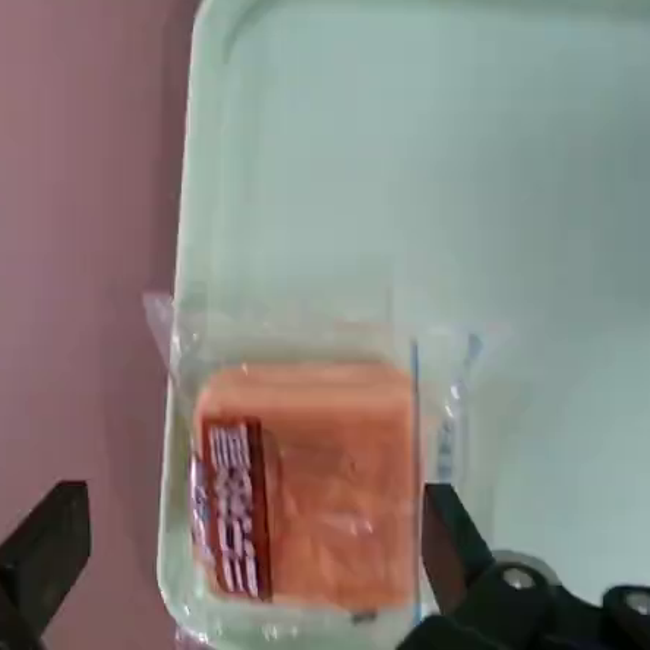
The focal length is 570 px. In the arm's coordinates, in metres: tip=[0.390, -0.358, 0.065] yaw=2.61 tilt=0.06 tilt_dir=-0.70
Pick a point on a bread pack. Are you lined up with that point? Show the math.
Bread pack: pixel (309, 482)
Where the gripper would land: (265, 470)
Gap right in the image ≈ 0.014 m
Gap up in the image ≈ -0.004 m
Image right, in the arm's axes = (cos(yaw), sin(yaw)) = (cos(2.61), sin(2.61)) = (-0.862, 0.507)
Image up, in the arm's axes = (-sin(yaw), cos(yaw)) = (-0.507, -0.862)
Move = gap right × image right + gap up × image up = 0.014 × (-0.862, 0.507) + (-0.004) × (-0.507, -0.862) = (-0.010, 0.011) m
New position = tip + move = (0.390, -0.358) + (-0.010, 0.011) = (0.380, -0.347) m
Length of the move = √((-0.010)² + 0.011²) = 0.015 m
Lined up (within 0.02 m)? 0.015 < 0.02, so yes
